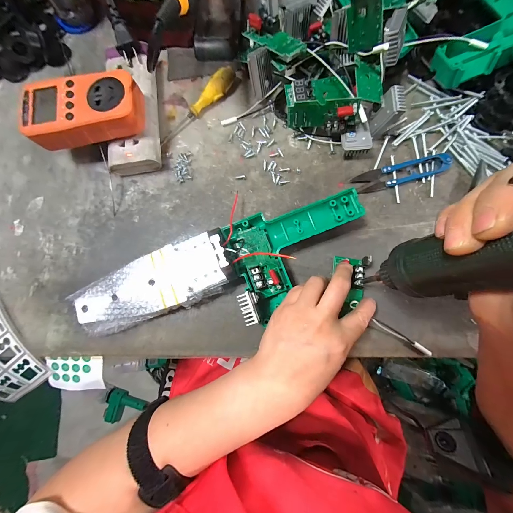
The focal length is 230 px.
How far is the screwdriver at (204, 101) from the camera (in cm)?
30.7
